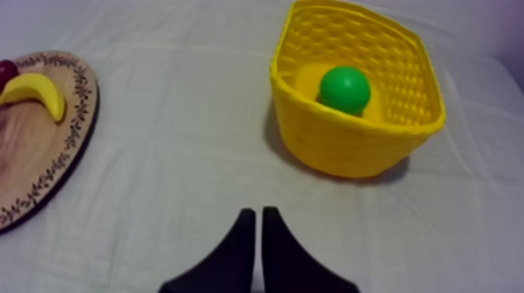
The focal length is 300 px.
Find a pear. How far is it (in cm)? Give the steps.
Location: (343, 90)
Endpoints: (321, 79), (370, 98)
Span in pixels = √((370 − 321)² + (98 − 79)²) = 53 px
Physical span ≈ 5.8 cm
Distance from the camera = focal length × physical span ÷ span in pixels = 300 × 5.8 ÷ 53 = 32.8 cm
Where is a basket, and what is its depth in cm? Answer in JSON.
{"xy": [343, 144], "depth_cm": 26.1}
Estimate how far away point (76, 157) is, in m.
0.284
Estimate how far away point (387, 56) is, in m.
0.384
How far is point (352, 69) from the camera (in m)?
0.316
